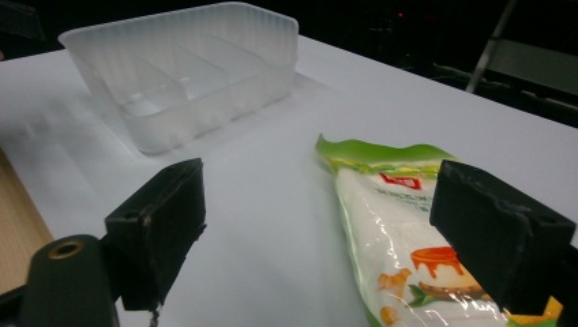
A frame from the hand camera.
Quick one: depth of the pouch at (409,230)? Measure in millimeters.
207

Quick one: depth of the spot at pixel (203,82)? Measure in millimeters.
363

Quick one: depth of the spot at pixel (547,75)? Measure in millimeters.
1383

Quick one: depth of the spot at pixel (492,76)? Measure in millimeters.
1871

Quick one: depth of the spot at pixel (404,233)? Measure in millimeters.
206

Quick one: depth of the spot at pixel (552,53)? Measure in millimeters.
1331

